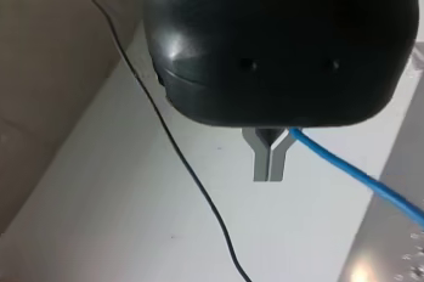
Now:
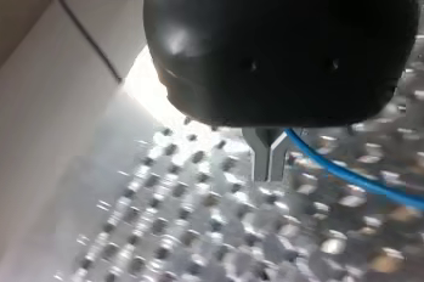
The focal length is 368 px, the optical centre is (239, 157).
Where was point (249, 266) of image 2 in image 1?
out of view
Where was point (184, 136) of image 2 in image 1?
out of view
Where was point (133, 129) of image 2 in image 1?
out of view
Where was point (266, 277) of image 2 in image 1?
out of view
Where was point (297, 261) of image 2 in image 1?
out of view
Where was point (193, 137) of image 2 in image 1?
out of view
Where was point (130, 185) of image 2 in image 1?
out of view
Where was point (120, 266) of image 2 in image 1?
out of view
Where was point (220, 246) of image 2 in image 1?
out of view
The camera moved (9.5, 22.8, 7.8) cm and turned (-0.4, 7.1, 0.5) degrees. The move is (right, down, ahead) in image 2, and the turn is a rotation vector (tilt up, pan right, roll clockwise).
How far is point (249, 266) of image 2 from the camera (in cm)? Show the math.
Match in image 1: out of view, so can't triangulate
Depth by eye ≈ 15.1 cm
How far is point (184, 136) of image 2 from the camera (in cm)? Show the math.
Match in image 1: out of view, so can't triangulate
Depth by eye ≈ 20.4 cm
